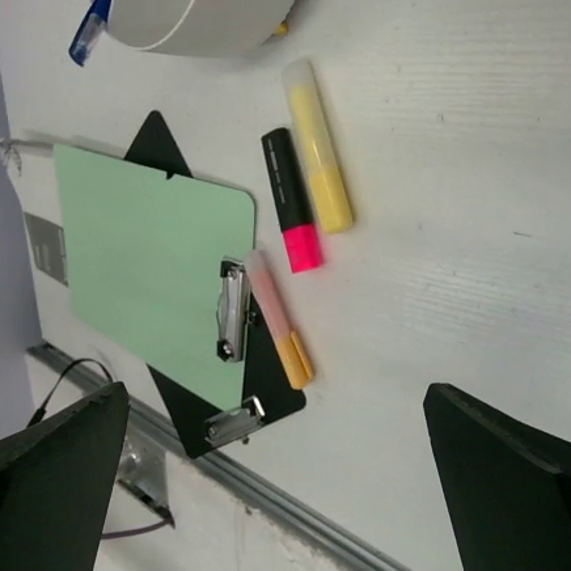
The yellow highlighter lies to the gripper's right.
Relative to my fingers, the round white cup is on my left.
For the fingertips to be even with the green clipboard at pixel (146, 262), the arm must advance 31.9 cm.
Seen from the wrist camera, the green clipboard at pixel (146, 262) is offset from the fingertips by 13.6 cm to the left.
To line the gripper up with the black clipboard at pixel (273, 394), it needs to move 0.4 cm to the left.
